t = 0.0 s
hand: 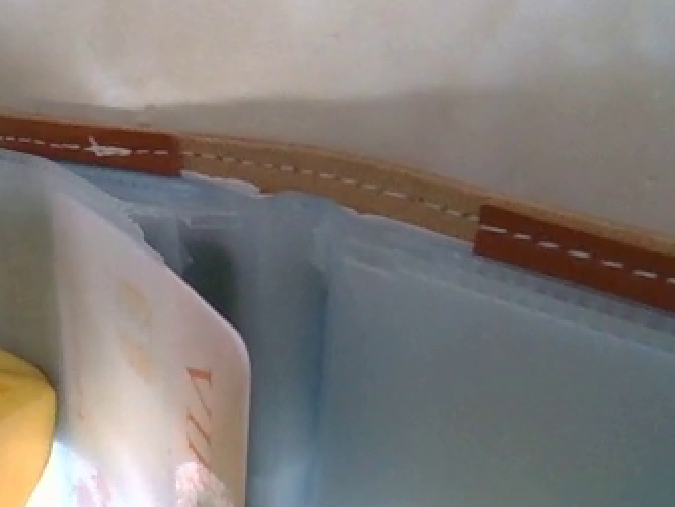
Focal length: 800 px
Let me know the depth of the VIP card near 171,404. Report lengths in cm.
About 10.0cm
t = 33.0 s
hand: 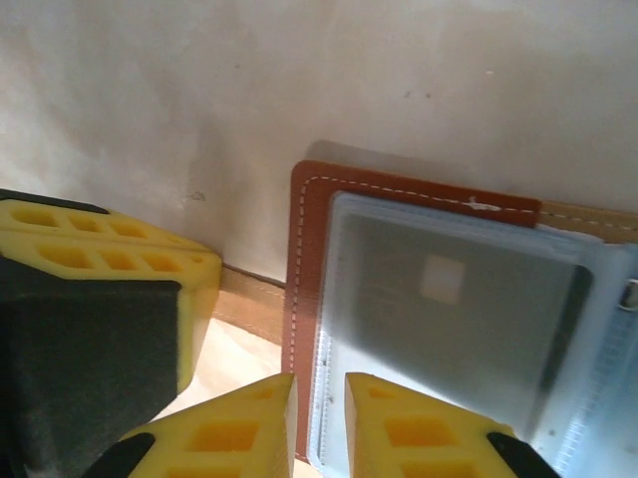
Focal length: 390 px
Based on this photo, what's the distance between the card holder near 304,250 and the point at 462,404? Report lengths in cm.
About 5.8cm
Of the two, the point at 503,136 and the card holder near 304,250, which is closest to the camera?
The point at 503,136
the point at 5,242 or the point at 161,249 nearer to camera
The point at 5,242
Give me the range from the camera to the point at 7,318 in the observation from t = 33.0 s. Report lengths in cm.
About 6.5cm
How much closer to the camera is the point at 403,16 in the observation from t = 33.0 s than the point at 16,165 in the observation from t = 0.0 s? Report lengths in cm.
3.1cm
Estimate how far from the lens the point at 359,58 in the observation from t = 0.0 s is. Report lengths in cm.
About 9.6cm
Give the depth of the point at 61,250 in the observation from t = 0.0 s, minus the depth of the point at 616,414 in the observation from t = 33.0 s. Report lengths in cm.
3.4cm
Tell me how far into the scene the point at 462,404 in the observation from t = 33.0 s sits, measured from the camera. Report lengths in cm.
About 9.9cm
